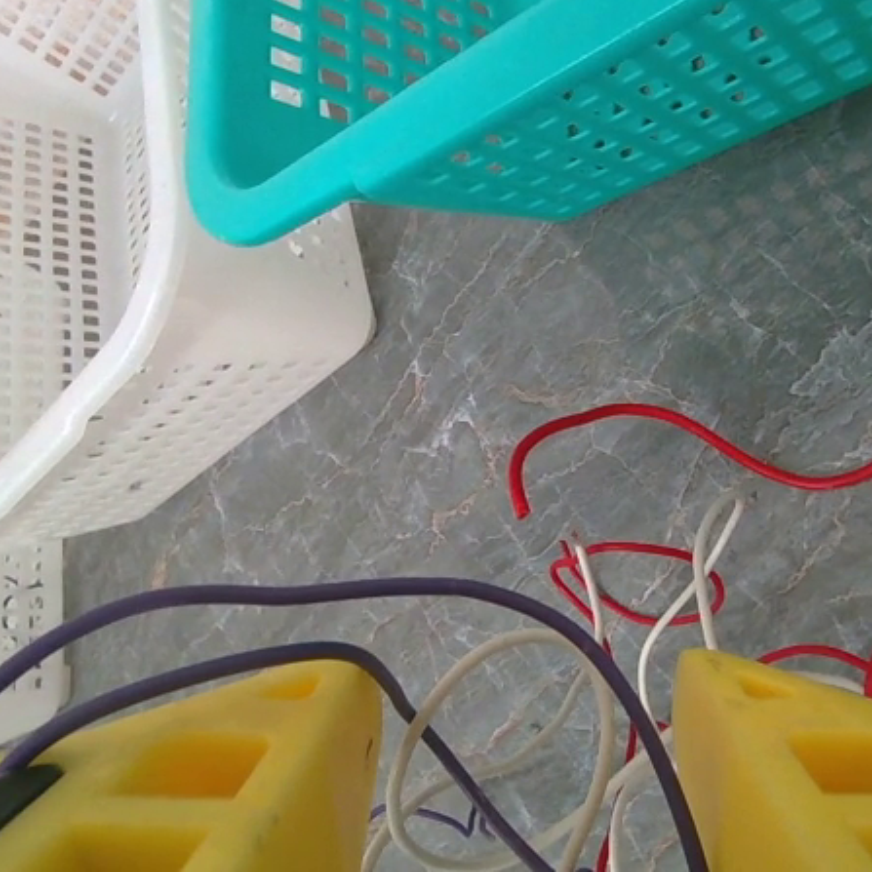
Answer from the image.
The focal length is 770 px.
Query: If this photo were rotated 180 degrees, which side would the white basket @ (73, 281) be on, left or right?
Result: Right
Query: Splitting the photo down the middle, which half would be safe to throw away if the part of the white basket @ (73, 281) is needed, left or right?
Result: Right
